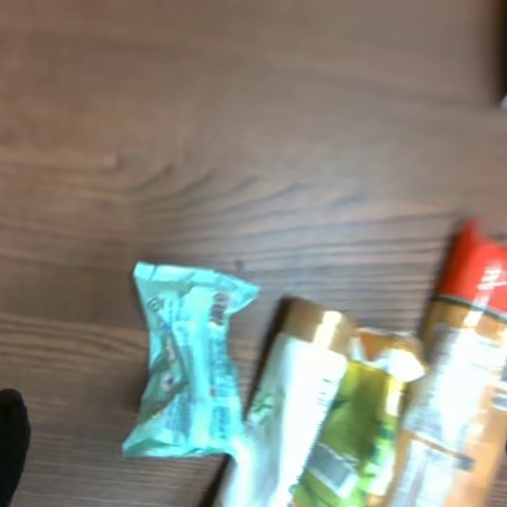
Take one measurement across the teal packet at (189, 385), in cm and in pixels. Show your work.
True size ≈ 12.4 cm
Endpoints: (185, 455), (197, 268)
Size in pixels = sqrt((197 - 185)^2 + (455 - 268)^2) = 187 px
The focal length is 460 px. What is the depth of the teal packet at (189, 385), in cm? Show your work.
Distance from the camera = focal length * true size / size in pixels = 460 * 12.4 / 187 = 30.5 cm
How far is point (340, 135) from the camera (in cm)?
35.1
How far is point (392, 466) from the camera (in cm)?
6.8
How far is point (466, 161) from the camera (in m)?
0.363
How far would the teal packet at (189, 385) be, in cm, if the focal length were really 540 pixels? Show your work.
Distance from the camera = focal length * true size / size in pixels = 540 * 12.4 / 187 = 35.8 cm
